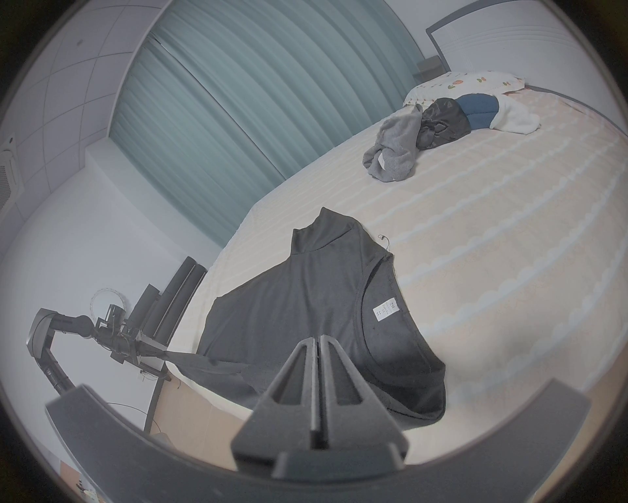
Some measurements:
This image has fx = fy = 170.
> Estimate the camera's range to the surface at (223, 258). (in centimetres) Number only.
93.3
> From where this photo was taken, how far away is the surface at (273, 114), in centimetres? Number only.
118.3
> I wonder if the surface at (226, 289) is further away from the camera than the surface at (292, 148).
Nope
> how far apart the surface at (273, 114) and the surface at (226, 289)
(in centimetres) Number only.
143.2
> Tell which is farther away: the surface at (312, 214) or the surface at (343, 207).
surface at (312, 214)
